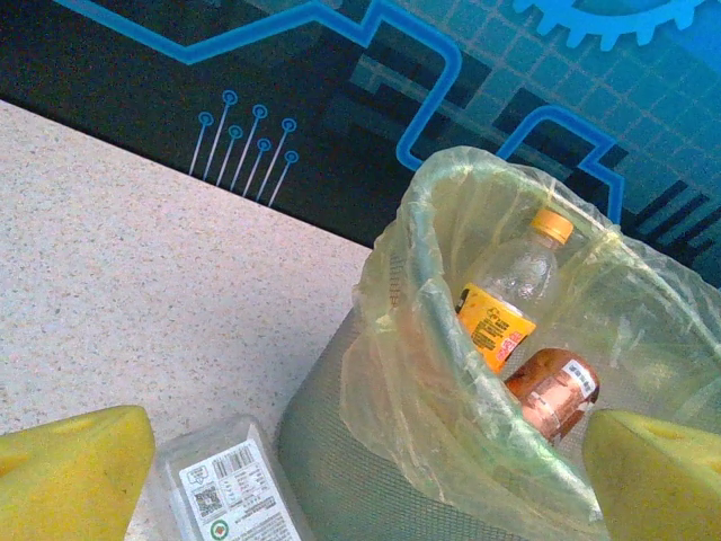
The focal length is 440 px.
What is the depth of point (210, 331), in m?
0.45
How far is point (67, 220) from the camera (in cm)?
44.8
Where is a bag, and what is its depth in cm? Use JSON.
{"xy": [424, 402], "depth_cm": 19.1}
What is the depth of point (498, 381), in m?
0.17
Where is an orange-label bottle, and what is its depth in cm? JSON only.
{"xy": [497, 327], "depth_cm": 33.0}
